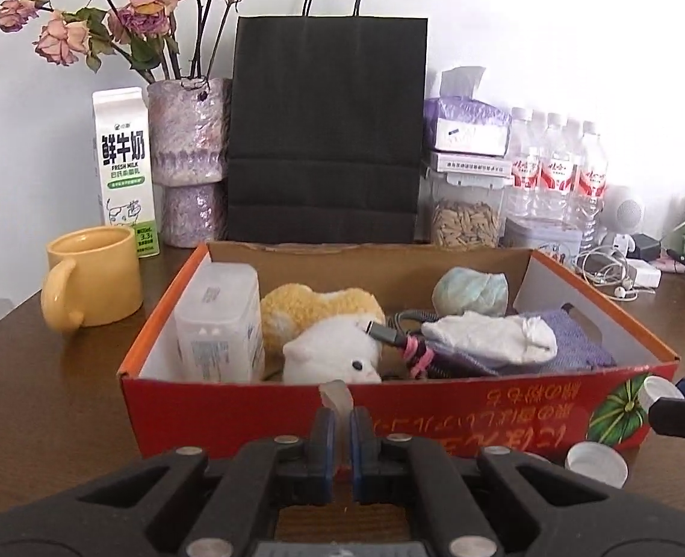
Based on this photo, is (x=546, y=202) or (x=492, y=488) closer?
(x=492, y=488)

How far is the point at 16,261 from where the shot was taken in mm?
746

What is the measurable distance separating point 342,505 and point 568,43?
2.375ft

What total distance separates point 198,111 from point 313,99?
0.497 feet

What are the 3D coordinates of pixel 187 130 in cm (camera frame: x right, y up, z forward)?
(-20.3, 19.6, 54.7)

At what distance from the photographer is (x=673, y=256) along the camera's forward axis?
0.66m

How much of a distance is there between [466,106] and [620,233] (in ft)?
1.17

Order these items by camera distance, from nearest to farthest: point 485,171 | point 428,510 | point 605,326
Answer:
point 428,510
point 605,326
point 485,171

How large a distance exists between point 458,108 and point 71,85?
25.03 inches

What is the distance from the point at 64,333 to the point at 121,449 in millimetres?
192

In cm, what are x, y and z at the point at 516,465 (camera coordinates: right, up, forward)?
(3.6, -3.8, 8.3)

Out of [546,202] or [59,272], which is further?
[546,202]

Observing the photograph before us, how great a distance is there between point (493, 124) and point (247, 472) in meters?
0.55

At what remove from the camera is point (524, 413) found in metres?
0.22

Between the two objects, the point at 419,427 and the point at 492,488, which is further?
the point at 419,427

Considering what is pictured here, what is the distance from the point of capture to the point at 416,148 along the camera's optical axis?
55.1 cm

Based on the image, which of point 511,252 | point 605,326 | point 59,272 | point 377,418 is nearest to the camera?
point 377,418

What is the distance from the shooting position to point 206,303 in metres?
0.25

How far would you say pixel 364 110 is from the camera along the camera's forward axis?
21.44 inches

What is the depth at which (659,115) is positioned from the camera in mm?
614

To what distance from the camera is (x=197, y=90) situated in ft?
1.75

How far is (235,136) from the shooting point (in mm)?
565

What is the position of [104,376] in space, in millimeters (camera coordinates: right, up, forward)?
(-188, -74, 313)
